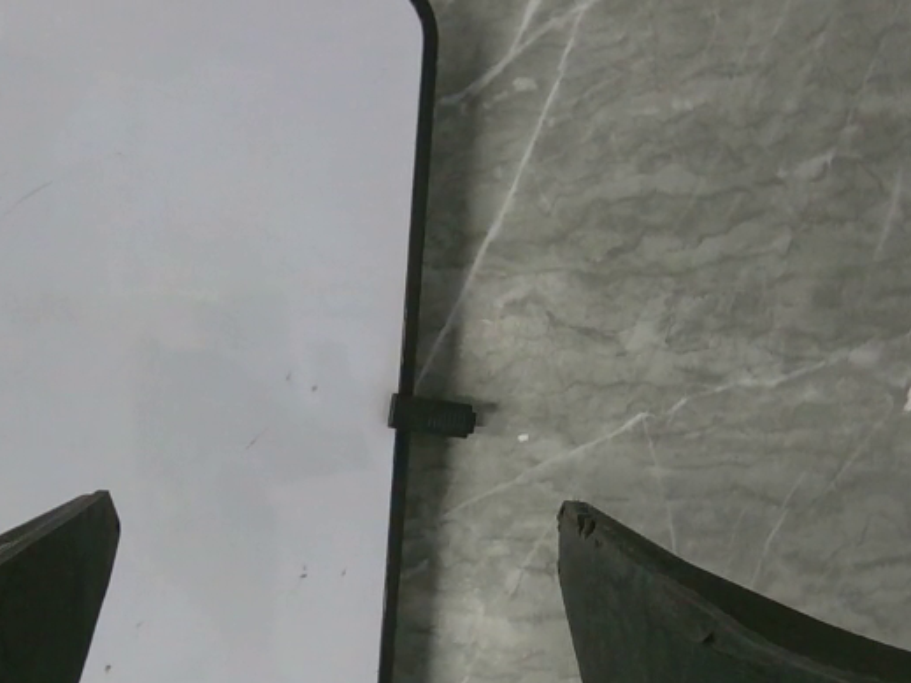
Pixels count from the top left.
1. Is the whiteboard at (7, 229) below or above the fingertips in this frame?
above
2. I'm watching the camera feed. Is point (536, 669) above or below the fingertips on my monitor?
below
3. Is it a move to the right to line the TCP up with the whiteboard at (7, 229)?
no
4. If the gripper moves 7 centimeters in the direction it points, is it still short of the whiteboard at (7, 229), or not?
yes
